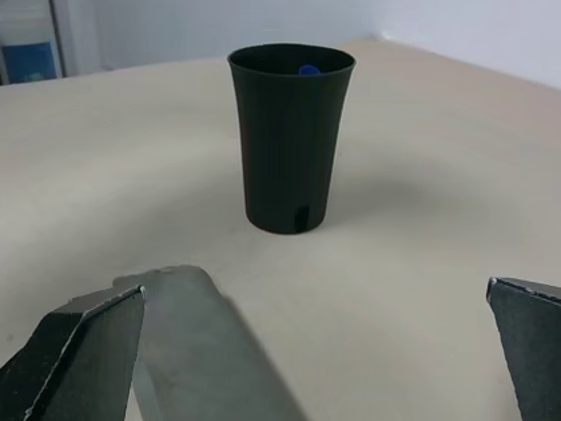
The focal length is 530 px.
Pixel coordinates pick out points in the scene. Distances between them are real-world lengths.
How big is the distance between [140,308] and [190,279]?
0.165m

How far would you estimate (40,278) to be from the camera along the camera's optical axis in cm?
30.2

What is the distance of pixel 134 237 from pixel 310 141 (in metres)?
0.130

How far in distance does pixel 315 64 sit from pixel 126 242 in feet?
0.561

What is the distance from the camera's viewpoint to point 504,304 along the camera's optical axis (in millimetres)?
95

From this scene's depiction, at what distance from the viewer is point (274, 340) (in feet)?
0.861

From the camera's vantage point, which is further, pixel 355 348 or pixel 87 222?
pixel 87 222

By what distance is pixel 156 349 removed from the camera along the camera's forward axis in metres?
0.216

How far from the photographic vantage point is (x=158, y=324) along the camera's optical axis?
232mm

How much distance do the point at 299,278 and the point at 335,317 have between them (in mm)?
38

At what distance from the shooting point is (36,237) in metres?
0.337

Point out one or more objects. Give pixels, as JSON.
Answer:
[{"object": "blue cap", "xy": [306, 70]}]

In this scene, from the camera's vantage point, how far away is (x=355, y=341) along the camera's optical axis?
26.4 centimetres

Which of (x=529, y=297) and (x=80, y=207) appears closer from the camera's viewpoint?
(x=529, y=297)

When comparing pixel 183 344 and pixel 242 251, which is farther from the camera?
pixel 242 251

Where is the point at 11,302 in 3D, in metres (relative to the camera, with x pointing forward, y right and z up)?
(0.283, -0.150, -0.051)

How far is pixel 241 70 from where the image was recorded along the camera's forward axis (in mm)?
299

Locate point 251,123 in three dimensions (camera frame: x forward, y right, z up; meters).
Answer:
(0.313, -0.017, 0.051)
